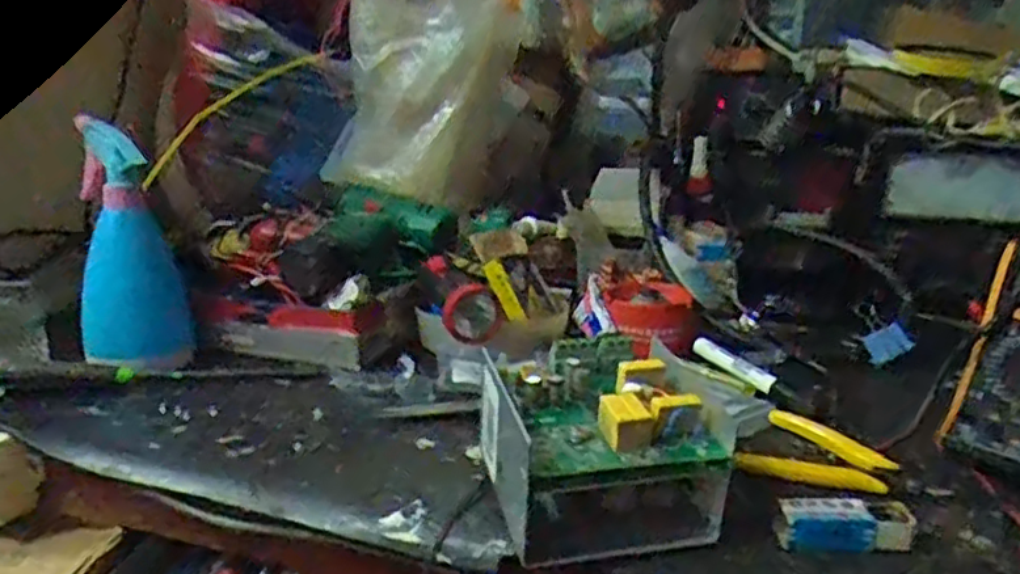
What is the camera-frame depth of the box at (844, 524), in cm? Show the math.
Opposite edges: (774, 523), (916, 527)
Actual size across the view ~ 7.5 cm
Apparent size = sqrt((916 - 774)**2 + (527 - 523)**2) = 142 px
Focal length ~ 810 px
Depth = focal length * actual size / apparent size = 810 * 7.5 / 142 = 42.8 cm
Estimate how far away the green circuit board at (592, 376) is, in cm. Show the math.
Opposite edges: (531, 440), (732, 420)
Actual size across the view ~ 11.1 cm
Apparent size = sqrt((732 - 531)**2 + (440 - 420)**2) = 202 px
Depth = focal length * actual size / apparent size = 810 * 11.1 / 202 = 44.5 cm
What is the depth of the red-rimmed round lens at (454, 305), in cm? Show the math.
Opposite edges: (441, 316), (505, 317)
Actual size across the view ~ 5.0 cm
Apparent size = sqrt((505 - 441)**2 + (317 - 316)**2) = 64 px
Depth = focal length * actual size / apparent size = 810 * 5.0 / 64 = 63.3 cm
